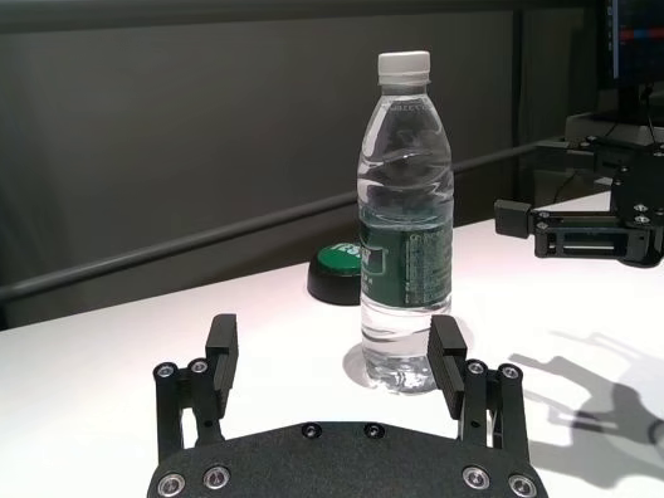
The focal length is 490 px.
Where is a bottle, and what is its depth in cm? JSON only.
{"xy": [405, 180], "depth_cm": 29.5}
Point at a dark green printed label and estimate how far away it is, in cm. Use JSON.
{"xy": [405, 264], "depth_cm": 30.8}
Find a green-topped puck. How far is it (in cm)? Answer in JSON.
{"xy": [332, 281], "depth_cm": 45.9}
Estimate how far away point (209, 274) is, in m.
1.028
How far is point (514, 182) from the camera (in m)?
1.486
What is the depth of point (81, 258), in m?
0.879
